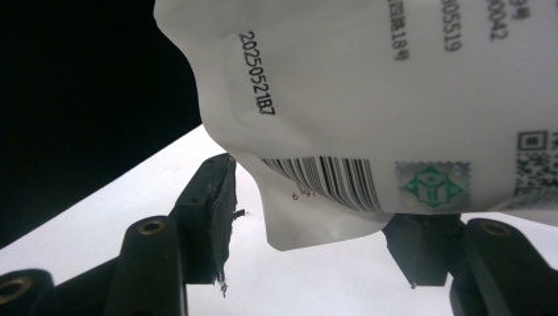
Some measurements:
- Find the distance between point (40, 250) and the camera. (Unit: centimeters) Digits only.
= 28
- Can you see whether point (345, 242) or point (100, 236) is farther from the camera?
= point (100, 236)
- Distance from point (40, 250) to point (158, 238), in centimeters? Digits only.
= 31
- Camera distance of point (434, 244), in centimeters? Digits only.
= 7
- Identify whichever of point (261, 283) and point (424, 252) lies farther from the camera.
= point (261, 283)
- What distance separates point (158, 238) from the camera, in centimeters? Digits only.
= 6
